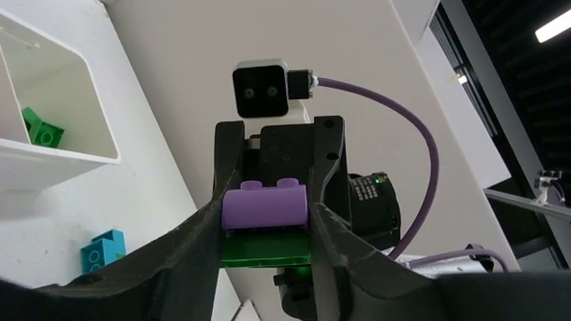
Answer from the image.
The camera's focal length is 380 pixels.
Scanning the image left to right, which of the small green lego at x=44, y=134 or the purple lego at x=254, y=205 would the arm reach last?
1) the purple lego 2) the small green lego
Answer: 1
Scanning the image column by column from left to right, which do you reach first, the purple lego at x=254, y=205 or the small green lego at x=44, y=134?
1) the purple lego 2) the small green lego
Answer: 2
A laser rangefinder at the camera fires one pulse that strikes both the purple lego at x=254, y=205 and the small green lego at x=44, y=134. Does the reflection off the purple lego at x=254, y=205 come back earlier?
1) yes 2) no
Answer: 1
In a camera frame with z pointing forward, is the z-offset from the small green lego at x=44, y=134 to the purple lego at x=254, y=205 negative or positive?
1) positive 2) negative
Answer: 2
